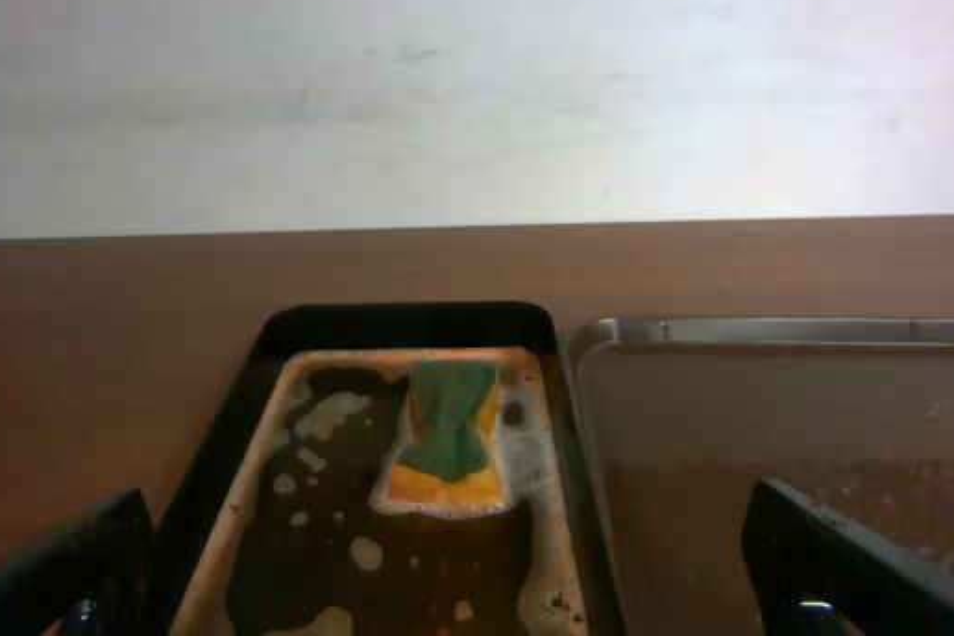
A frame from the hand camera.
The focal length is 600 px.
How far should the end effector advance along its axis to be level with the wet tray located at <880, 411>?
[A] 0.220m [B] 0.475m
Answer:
A
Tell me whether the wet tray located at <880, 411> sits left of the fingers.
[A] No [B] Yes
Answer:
A
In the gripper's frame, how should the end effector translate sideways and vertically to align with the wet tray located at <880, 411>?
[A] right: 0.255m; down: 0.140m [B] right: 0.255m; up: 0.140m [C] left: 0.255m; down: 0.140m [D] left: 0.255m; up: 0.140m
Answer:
A
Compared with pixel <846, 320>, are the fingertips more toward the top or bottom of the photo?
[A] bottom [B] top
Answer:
A
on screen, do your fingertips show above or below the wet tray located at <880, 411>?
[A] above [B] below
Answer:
B
